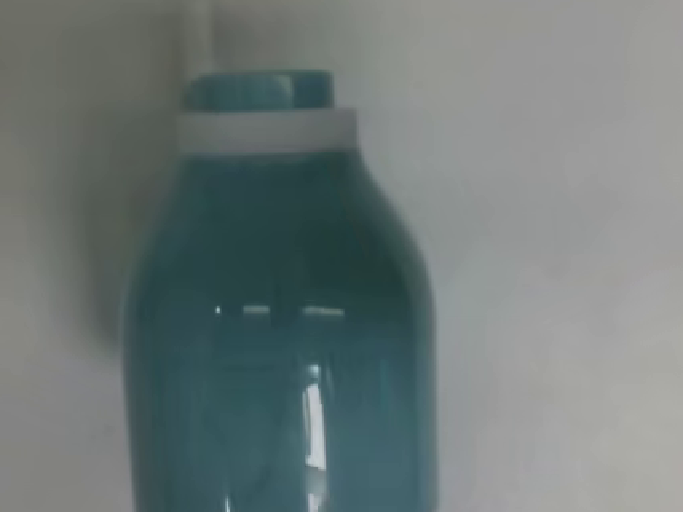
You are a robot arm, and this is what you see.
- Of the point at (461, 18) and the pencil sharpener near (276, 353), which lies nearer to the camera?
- The pencil sharpener near (276, 353)
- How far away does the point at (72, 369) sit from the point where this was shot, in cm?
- 25.2 cm
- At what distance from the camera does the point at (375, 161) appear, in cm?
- 24.7 cm
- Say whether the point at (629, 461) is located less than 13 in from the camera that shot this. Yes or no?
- Yes
